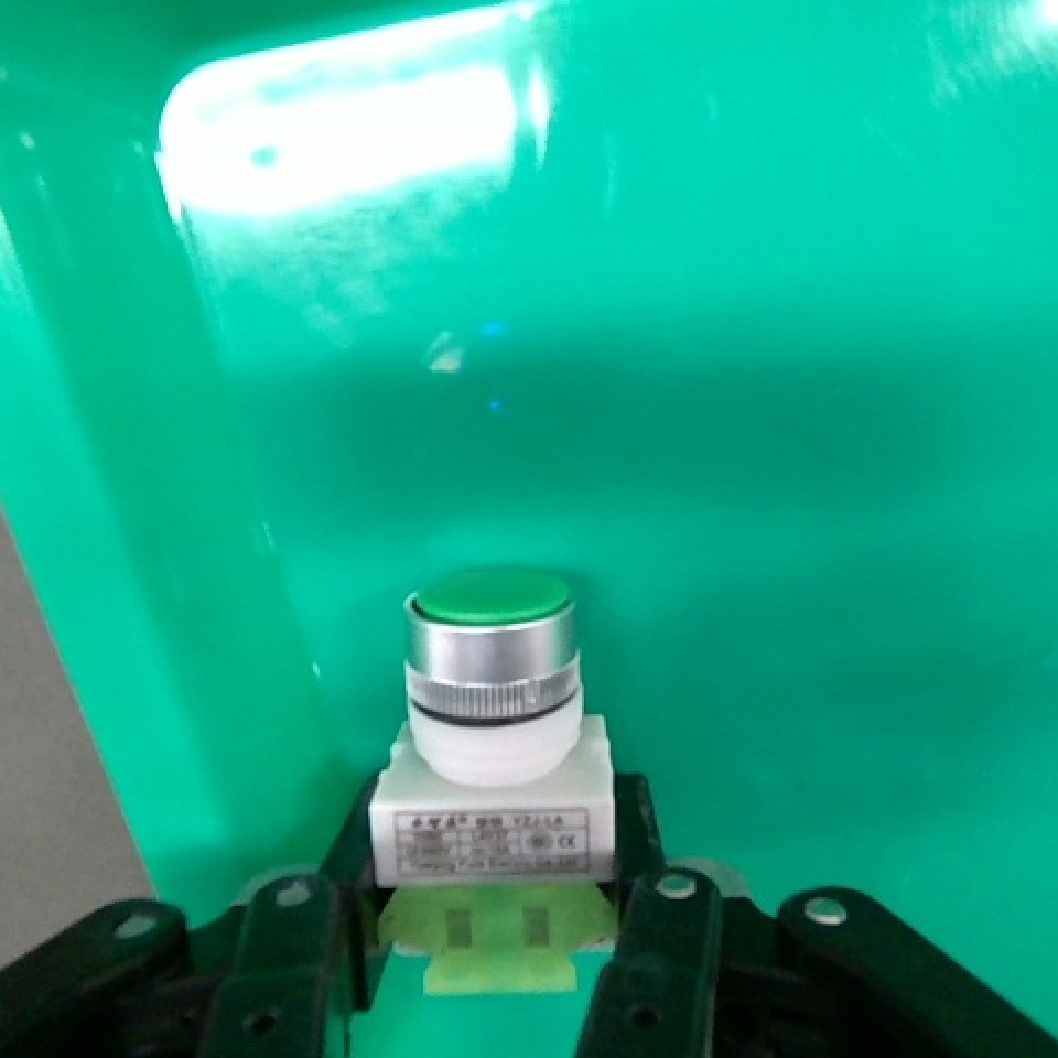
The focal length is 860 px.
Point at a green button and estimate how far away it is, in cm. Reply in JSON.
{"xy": [479, 596], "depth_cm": 13.6}
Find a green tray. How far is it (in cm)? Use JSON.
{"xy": [816, 329], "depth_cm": 14.0}
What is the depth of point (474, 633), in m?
0.127
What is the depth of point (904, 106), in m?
0.130
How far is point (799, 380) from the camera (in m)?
0.142
